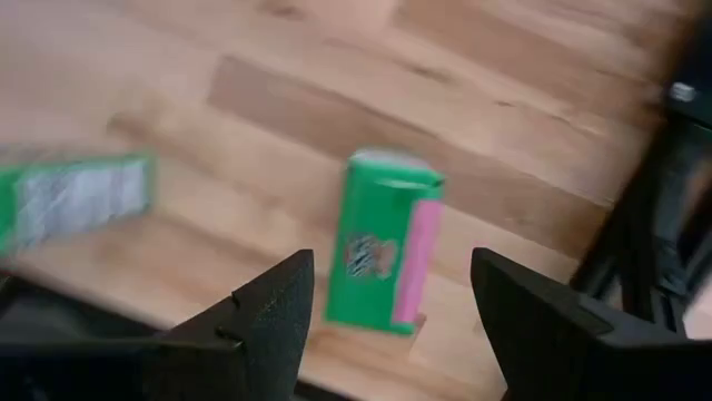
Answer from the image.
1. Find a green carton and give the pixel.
(383, 242)
